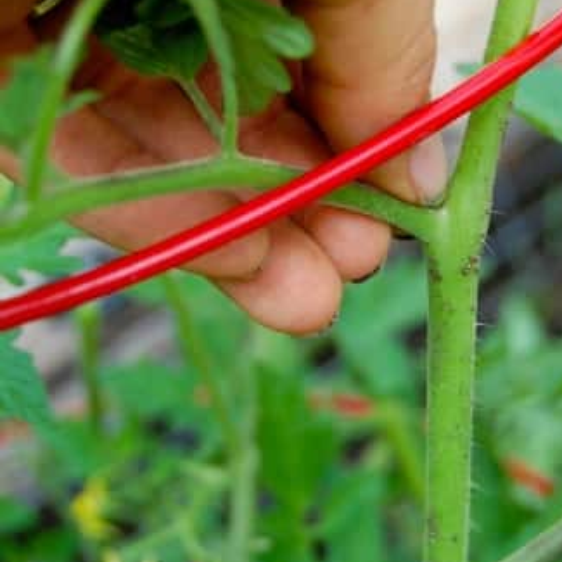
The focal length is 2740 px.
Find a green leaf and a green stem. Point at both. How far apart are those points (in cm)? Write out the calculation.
Green leaf: at (184, 45), depth ≈ 43.6 cm
Green stem: at (481, 170), depth ≈ 46.7 cm
Difference across the image ≈ 5.2 cm
Depth difference = 46.7 - 43.6 = 3.1 cm
Distance = √(difference across the image² + depth difference²) = √(5.2² + 3.1²) = 6.1 cm
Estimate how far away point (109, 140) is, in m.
0.491
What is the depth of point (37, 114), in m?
0.388
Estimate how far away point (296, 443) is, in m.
0.685
